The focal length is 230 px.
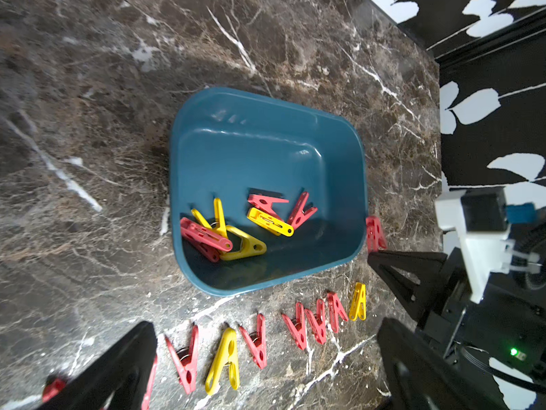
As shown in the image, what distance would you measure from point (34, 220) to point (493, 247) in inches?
14.73

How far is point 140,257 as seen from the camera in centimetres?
21.0

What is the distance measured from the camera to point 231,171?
0.262 m

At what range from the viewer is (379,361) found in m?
0.437

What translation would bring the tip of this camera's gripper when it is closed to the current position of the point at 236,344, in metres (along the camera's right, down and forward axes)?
(-0.039, 0.102, 0.170)

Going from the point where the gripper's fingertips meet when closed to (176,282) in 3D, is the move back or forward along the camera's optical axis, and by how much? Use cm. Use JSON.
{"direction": "forward", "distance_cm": 13.2}

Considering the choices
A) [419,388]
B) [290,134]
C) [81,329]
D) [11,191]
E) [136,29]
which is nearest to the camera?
[419,388]

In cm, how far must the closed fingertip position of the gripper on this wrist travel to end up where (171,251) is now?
16.2

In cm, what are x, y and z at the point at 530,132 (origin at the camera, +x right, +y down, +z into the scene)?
(59.4, -15.8, 54.8)

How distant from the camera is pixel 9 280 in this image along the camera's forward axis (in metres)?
0.160

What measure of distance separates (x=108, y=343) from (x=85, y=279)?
0.056 metres

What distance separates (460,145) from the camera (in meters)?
0.648

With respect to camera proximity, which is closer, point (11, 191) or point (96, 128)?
point (11, 191)

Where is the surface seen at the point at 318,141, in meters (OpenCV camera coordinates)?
(0.066, -0.086, 0.336)

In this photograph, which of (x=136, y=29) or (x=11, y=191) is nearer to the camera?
(x=11, y=191)

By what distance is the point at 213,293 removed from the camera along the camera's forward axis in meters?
0.181

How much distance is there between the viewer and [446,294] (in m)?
0.229

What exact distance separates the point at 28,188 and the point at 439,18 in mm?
778

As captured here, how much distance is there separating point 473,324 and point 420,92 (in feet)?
1.750

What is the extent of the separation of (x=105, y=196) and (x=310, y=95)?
0.292 meters

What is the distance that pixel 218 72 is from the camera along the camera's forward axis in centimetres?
25.8

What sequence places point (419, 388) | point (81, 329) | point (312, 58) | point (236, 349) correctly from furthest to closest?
point (312, 58) → point (236, 349) → point (81, 329) → point (419, 388)

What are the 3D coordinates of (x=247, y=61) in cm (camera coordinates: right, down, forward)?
(-3.2, -16.7, 28.0)

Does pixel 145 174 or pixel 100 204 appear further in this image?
pixel 145 174

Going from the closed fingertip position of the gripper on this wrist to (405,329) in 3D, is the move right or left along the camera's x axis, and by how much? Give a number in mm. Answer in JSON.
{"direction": "right", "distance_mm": 52}

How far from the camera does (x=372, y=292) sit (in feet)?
1.412

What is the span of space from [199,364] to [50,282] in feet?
0.506
